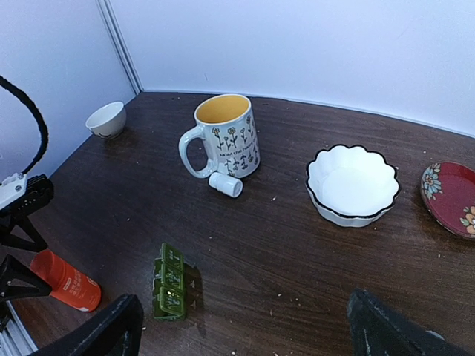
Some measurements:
Query: Please give the three-axis offset from the jaws to the flowered mug at pixel 225,126. (in inches)
Result: 1.0 inches left, 0.5 inches up, 11.0 inches forward
Query: distance from camera to the white scalloped bowl at pixel 353,187 (inches)?
Result: 14.3 inches
Query: In gripper-forward terms, how far away is the red patterned plate at pixel 447,183 from the tips (inches)?
Result: 9.2 inches
Query: Is it a move to the right to line the TCP up with the red patterned plate at pixel 447,183?
Result: yes
Query: The gripper must shift which way to line up with the white scalloped bowl at pixel 353,187, left or right?
Result: right
